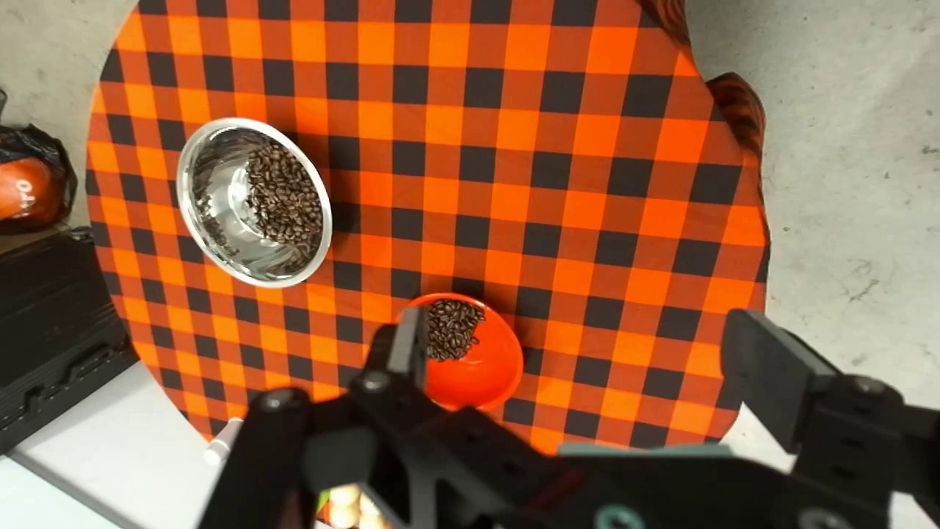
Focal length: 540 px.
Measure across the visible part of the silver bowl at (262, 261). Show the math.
Actual size ≈ 19.6 cm
Opposite edges: (193, 134), (314, 271)
Size in the image = √((314 − 193)² + (271 − 134)²) = 183 px
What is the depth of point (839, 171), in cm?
116.5
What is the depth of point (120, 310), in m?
0.847
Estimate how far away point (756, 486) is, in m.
0.089
